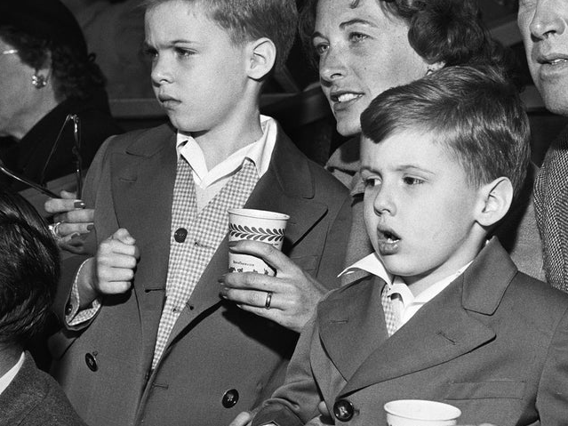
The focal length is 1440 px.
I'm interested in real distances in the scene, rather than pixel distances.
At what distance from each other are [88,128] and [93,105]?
0.69 ft

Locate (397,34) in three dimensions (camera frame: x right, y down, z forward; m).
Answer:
(0.28, -0.45, 3.60)

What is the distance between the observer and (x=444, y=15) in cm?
360

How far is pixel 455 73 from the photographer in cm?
304

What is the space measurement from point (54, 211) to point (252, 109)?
0.62m

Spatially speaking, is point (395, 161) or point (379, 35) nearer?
point (395, 161)

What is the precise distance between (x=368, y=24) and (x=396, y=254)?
928 millimetres

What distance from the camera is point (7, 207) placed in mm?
2979

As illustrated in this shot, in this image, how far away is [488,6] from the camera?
5.39m

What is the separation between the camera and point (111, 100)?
5.59 m

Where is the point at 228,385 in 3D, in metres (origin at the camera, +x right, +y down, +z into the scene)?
(-0.13, 0.42, 3.47)

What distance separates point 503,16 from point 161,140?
1.96 metres

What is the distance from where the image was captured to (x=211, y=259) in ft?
11.7

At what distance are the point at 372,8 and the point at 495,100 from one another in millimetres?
712

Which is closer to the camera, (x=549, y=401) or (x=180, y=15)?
(x=549, y=401)

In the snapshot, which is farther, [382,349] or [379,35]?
[379,35]

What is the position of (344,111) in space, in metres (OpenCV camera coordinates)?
(0.15, -0.25, 3.62)

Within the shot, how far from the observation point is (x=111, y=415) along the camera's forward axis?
3554 mm

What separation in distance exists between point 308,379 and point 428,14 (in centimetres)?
105

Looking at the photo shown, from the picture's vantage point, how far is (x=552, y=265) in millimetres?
3163

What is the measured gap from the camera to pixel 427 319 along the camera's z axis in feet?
9.38
